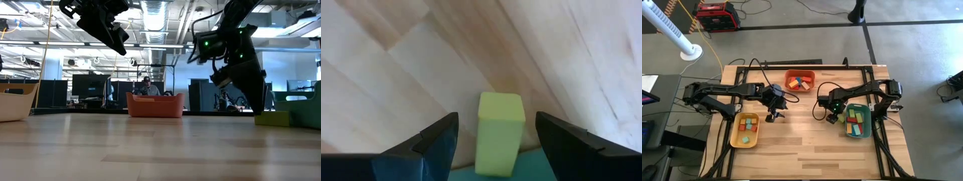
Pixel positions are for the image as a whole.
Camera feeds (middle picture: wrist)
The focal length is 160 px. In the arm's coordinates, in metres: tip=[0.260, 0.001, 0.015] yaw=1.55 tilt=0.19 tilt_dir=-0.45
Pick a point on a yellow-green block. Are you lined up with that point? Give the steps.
Yellow-green block: pixel (501, 132)
Going straight down, the gripper lands at: (499, 118)
Offset right in the picture ≈ 0.001 m
Offset up in the picture ≈ 0.001 m
Picture right, in the arm's axes = (cos(yaw), sin(yaw)) = (cos(1.55), sin(1.55)) = (0.021, 1.000)
Picture up, in the arm's axes = (-sin(yaw), cos(yaw)) = (-1.000, 0.021)
Move = offset right · picture right + offset up · picture up = 0.001 · (0.021, 1.000) + 0.001 · (-1.000, 0.021) = (-0.001, 0.001) m
Goal = tip + move = (0.260, 0.001) + (-0.001, 0.001) = (0.259, 0.002) m
Length of the move = √((-0.001)² + 0.001²) = 0.001 m
Lined up (within 0.02 m)? 0.001 < 0.02, so yes
